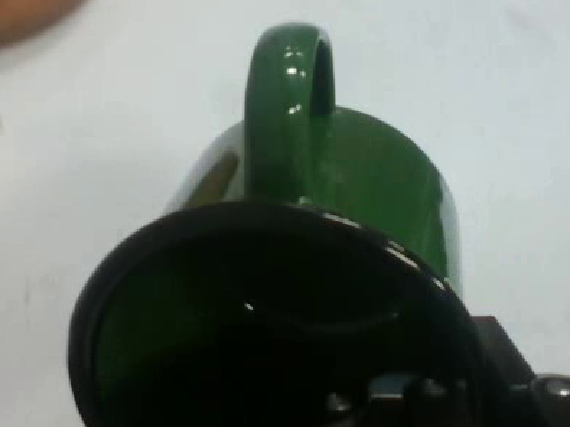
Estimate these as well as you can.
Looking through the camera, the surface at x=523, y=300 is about 14 in away.
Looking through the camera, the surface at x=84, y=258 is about 13 in away.
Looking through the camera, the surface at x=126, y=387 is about 7 in away.
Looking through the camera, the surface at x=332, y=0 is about 16 in away.
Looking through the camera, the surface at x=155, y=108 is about 15 in away.
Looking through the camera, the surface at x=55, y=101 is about 15 in away.
